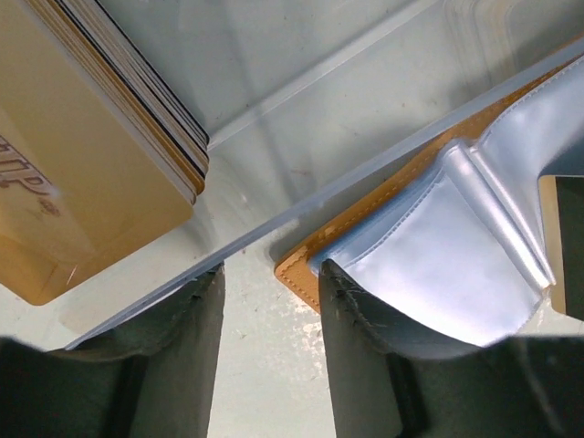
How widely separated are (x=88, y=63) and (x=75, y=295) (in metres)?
0.111

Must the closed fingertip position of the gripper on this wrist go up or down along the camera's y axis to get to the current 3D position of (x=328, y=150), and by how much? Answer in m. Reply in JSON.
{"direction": "up", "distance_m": 0.043}

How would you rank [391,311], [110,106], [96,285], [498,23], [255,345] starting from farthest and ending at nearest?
[255,345] → [96,285] → [498,23] → [391,311] → [110,106]

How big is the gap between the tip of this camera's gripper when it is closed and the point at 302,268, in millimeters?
16

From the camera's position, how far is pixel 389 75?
0.123m

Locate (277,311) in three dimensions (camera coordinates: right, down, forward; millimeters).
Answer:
(-6, 41, 173)

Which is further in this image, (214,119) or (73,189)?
(214,119)

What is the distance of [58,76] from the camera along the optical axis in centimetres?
7.0

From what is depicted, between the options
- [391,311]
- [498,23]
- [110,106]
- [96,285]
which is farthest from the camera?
[96,285]

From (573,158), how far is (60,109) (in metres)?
0.161

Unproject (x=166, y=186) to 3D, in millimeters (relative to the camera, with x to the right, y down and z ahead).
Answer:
(-27, -7, 84)

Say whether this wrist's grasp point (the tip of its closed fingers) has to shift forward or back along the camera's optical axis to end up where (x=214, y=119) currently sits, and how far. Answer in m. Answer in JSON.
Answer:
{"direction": "back", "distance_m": 0.026}

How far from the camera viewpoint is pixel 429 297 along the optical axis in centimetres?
17.0

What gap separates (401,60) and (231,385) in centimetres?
16.5

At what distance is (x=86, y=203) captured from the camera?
0.083 metres

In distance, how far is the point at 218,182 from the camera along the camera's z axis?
135 millimetres

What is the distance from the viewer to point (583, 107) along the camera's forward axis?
0.135 meters

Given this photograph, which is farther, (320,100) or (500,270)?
(500,270)

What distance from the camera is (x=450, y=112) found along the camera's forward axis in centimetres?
13.3

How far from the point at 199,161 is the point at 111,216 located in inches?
0.96

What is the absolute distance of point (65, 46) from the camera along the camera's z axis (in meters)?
0.069

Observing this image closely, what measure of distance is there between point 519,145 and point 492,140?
0.011 meters

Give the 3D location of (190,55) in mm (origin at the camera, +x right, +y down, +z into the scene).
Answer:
(-29, -47, 112)

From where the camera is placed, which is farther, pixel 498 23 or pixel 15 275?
pixel 498 23

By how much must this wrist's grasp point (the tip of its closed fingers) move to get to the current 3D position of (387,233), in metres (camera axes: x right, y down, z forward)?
(0.045, -0.014, 0.001)

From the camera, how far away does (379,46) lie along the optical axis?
119 millimetres
